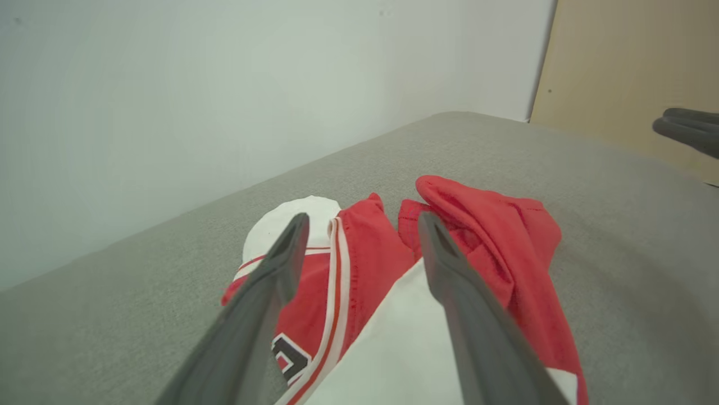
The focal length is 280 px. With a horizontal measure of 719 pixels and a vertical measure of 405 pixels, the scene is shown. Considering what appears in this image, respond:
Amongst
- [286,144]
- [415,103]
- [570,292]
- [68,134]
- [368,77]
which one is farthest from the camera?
[415,103]

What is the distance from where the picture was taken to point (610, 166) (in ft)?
1.172

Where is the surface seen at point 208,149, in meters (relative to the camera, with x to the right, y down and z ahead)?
(-0.268, -0.115, 0.476)

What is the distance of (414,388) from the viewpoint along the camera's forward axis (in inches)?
5.13

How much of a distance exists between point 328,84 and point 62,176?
470 mm

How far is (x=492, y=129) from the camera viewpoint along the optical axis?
483 millimetres

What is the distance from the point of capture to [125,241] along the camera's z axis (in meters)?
0.314

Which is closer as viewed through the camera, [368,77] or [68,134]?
[68,134]

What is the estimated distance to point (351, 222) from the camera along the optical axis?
203 mm

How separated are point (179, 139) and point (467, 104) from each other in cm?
84.3

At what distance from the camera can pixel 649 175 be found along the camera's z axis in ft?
1.102

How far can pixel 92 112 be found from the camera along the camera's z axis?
36.3 cm

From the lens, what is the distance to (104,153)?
387 millimetres

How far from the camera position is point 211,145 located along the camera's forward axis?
1.565 ft

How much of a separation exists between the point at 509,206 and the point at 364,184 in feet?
0.577

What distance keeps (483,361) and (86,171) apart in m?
0.545

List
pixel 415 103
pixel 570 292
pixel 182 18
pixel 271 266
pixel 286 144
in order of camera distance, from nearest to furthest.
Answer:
1. pixel 271 266
2. pixel 570 292
3. pixel 182 18
4. pixel 286 144
5. pixel 415 103

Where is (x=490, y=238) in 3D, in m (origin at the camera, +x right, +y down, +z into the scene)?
(0.087, 0.016, 0.181)

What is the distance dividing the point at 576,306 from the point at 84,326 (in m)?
0.389

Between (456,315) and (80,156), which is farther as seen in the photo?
(80,156)

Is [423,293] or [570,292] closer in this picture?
[423,293]

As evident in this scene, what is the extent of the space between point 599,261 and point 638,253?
0.048 meters

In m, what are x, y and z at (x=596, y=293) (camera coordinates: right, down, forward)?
(0.190, 0.063, 0.211)
